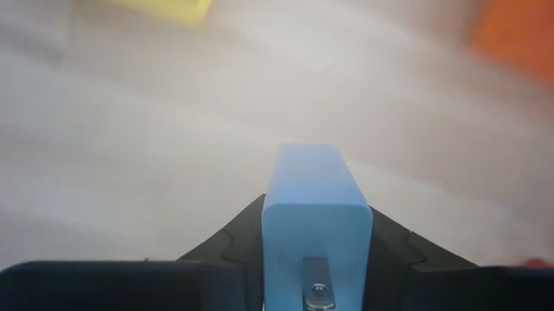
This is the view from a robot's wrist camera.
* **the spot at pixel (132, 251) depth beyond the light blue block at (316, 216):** 0.12m
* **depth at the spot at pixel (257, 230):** 0.07m
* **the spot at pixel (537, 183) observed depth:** 0.21m
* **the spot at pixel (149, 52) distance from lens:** 0.17m
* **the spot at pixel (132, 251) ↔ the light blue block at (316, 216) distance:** 0.17m
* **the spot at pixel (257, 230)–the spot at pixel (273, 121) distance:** 0.12m
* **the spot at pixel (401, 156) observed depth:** 0.20m
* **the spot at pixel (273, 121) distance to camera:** 0.19m
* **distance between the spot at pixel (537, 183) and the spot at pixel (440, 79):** 0.12m
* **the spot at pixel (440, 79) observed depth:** 0.20m
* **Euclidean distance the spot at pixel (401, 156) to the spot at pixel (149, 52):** 0.18m
